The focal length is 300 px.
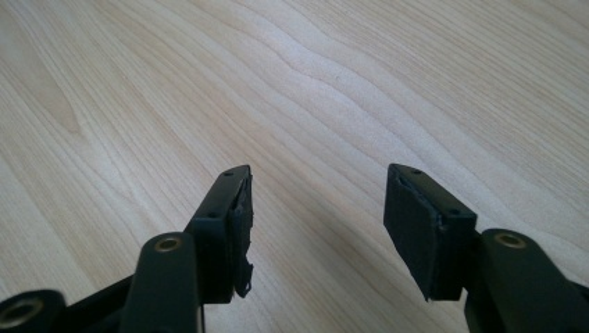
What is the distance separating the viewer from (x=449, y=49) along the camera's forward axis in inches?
6.21

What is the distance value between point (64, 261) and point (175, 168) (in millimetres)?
68

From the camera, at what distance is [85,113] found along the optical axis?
166mm

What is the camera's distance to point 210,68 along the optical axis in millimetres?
167

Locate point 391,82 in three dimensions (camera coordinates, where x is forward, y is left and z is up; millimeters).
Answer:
(156, -50, 43)

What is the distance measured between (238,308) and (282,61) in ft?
0.411

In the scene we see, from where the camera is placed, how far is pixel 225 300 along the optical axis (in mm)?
73

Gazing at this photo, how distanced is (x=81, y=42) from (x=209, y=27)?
7.8 cm

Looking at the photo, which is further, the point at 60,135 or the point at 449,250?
the point at 60,135

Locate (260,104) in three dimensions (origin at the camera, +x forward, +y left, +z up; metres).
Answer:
(0.158, 0.018, 0.032)

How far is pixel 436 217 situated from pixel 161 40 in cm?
17.3

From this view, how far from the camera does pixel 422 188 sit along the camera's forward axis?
8.2 centimetres

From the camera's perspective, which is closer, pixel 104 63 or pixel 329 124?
pixel 329 124

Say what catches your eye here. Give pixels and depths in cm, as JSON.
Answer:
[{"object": "pale wooden table", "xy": [292, 83], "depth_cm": 16.0}]

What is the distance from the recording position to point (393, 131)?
14.9 cm

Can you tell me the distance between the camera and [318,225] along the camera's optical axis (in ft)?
0.459

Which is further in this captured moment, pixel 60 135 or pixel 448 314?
pixel 60 135

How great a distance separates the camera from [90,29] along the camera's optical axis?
7.12 inches
